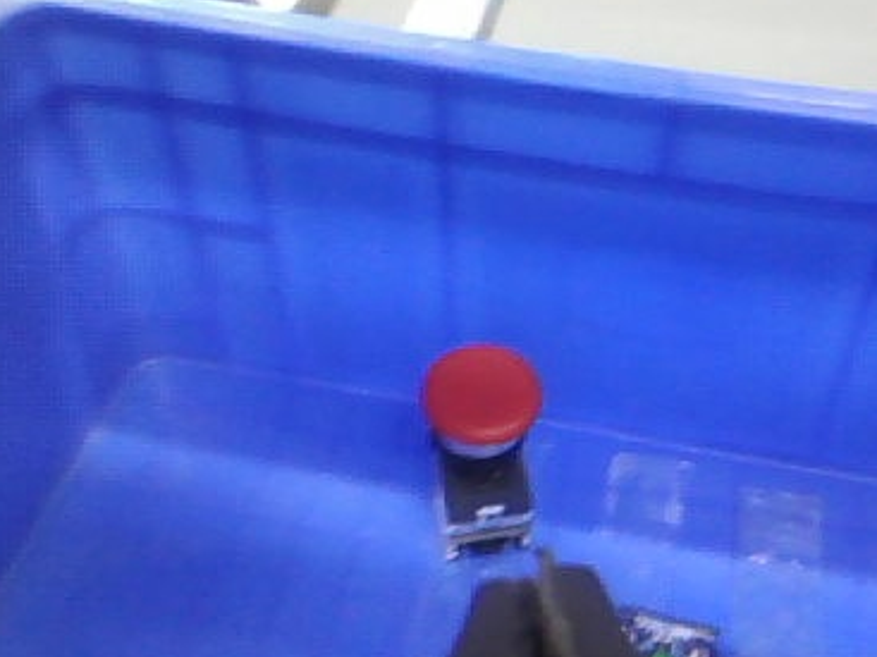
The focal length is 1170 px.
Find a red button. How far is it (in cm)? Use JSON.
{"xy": [483, 397], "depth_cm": 34.9}
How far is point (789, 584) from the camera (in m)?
0.389
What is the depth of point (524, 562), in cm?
39.3
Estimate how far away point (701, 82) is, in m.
0.322
